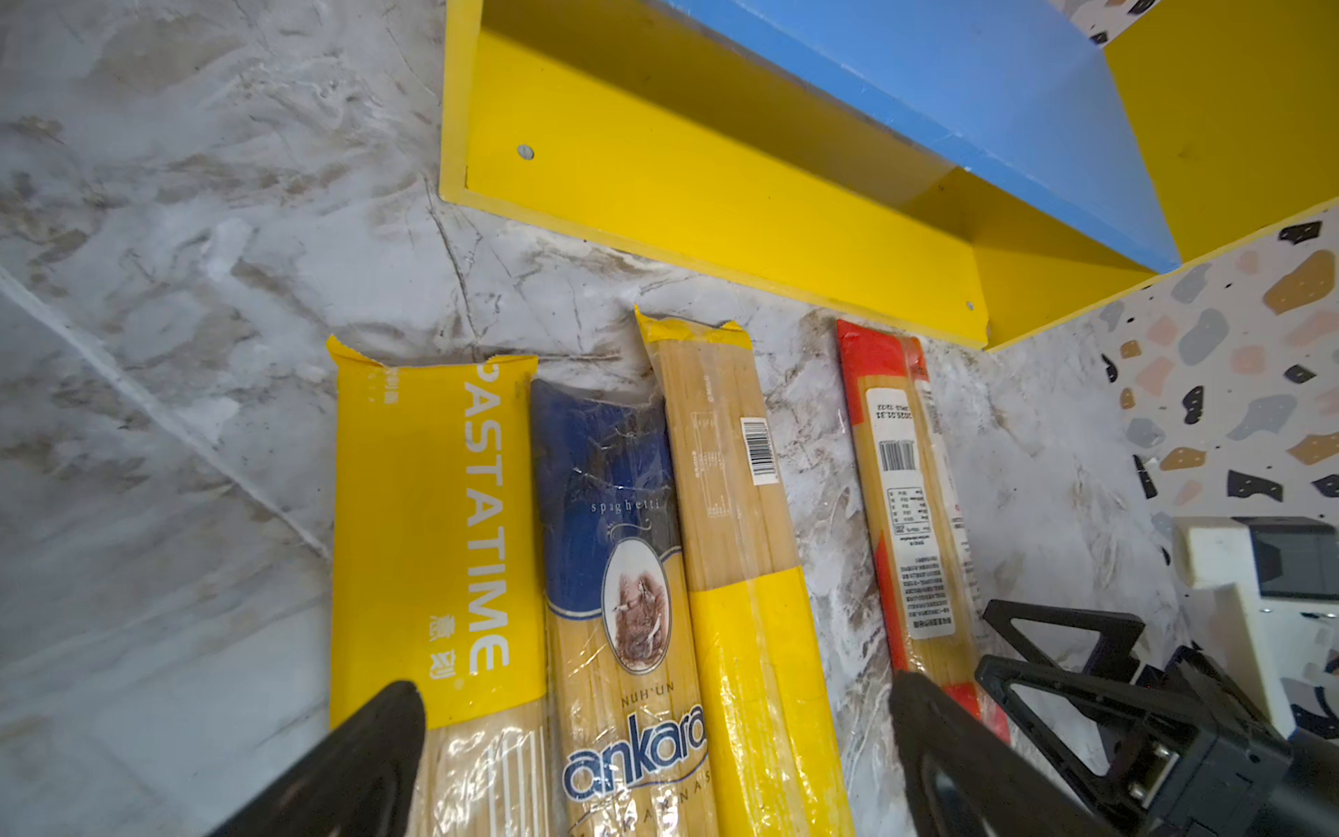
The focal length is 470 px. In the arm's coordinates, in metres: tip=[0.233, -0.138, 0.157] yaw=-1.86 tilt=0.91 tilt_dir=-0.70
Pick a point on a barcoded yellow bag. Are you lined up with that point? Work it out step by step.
Barcoded yellow bag: at (439, 577)
Going straight down, the gripper lands at: (523, 667)
Gap right in the image ~ -0.036 m
Gap up in the image ~ 0.032 m
Image right, in the arm's axes = (cos(yaw), sin(yaw)) = (cos(-1.86), sin(-1.86)) = (-0.285, -0.958)
Image up, in the arm's axes = (-sin(yaw), cos(yaw)) = (0.958, -0.285)
Move = gap right * image right + gap up * image up = -0.036 * (-0.285, -0.958) + 0.032 * (0.958, -0.285) = (0.041, 0.025) m
New position = tip + move = (0.233, -0.138) + (0.041, 0.025) = (0.274, -0.113) m
Length of the move = sqrt(0.041**2 + 0.025**2) = 0.048 m
Lined up (within 0.02 m)? 0.048 >= 0.02, so no
